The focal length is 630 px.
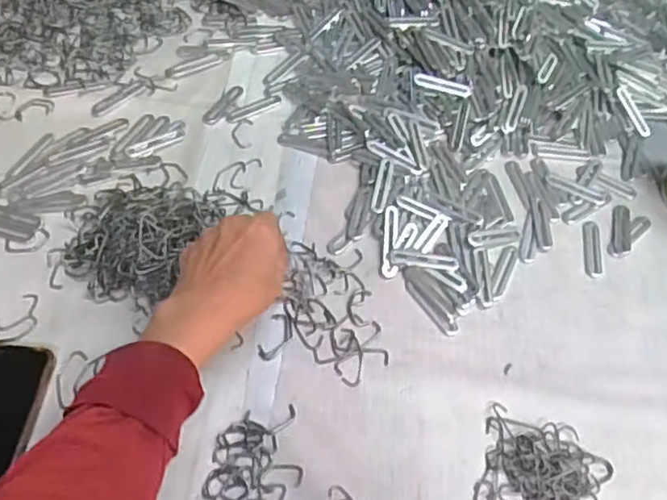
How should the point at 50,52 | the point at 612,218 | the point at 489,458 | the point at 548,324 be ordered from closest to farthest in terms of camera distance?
the point at 489,458, the point at 548,324, the point at 612,218, the point at 50,52

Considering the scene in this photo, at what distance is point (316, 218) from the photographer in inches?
22.27

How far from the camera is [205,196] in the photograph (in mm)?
571

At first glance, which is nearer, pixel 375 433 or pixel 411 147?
pixel 375 433

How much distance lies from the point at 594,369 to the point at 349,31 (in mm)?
431

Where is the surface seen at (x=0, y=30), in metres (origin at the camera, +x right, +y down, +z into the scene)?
(-0.353, -0.233, 0.688)

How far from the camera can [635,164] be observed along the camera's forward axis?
61.3cm

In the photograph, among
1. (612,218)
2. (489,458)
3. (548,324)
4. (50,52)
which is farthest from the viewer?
(50,52)

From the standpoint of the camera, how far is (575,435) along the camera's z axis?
1.512 ft

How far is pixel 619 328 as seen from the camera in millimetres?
521

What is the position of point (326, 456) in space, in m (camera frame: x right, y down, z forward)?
(-0.005, 0.146, 0.449)

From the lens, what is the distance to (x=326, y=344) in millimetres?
496

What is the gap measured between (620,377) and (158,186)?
42.0 centimetres

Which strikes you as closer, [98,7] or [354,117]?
[354,117]

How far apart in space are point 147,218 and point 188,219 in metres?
0.034

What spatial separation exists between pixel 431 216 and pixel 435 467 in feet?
0.710

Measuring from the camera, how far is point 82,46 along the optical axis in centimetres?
67.6

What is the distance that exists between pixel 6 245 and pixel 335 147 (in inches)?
11.67

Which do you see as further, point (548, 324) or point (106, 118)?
point (106, 118)

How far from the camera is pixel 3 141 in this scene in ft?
1.965

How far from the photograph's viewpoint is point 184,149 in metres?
0.605

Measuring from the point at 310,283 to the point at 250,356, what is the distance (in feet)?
0.252

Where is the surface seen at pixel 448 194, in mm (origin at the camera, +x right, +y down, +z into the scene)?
(106, -51, 582)
